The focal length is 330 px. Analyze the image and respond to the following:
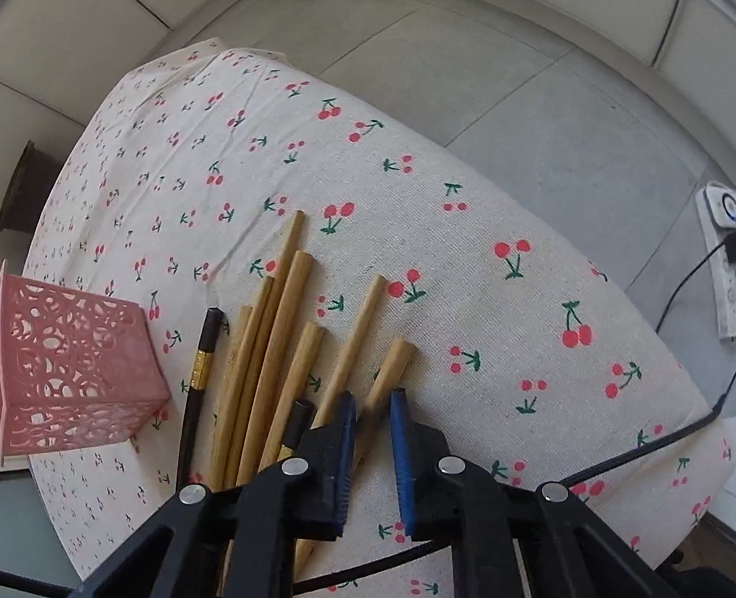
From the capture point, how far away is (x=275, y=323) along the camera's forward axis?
138 mm

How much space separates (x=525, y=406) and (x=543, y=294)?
0.137ft

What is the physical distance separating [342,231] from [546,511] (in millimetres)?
125

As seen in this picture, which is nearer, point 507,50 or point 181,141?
point 181,141

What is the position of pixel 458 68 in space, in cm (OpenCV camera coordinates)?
(14.3, -37.3, 42.9)

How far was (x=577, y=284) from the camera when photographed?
4.25 inches

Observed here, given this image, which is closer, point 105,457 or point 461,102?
point 105,457

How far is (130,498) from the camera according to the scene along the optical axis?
164 mm

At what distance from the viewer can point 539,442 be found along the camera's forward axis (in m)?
0.103

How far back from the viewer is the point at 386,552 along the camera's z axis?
112 millimetres

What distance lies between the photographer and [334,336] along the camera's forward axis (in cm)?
13.5

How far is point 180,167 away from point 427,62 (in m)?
0.459

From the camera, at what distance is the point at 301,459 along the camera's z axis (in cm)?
7.9

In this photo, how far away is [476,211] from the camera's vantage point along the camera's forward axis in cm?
12.4

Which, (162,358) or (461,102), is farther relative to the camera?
(461,102)

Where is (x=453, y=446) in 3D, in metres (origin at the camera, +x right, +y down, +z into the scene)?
(0.032, 0.055, 0.113)

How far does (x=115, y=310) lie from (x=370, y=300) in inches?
5.92
